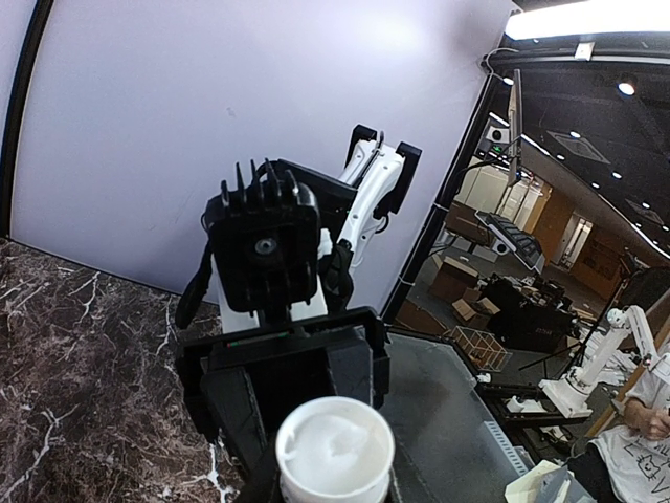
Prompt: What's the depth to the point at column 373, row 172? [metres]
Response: 0.41 meters.

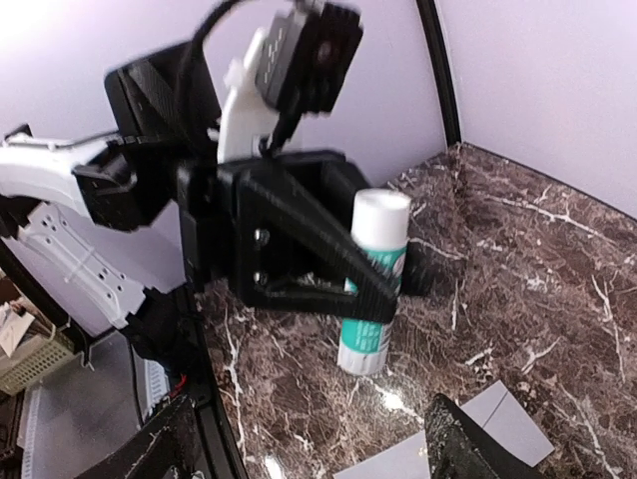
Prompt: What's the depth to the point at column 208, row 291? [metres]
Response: 0.64 meters.

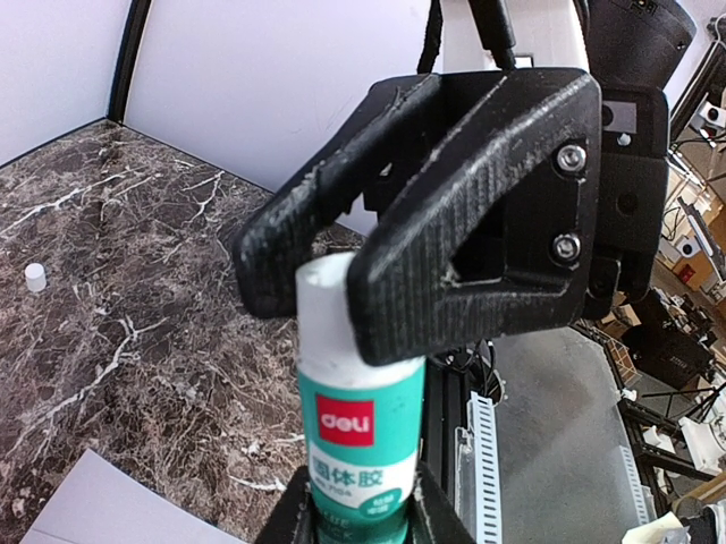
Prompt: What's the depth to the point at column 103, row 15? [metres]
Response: 0.50 meters.

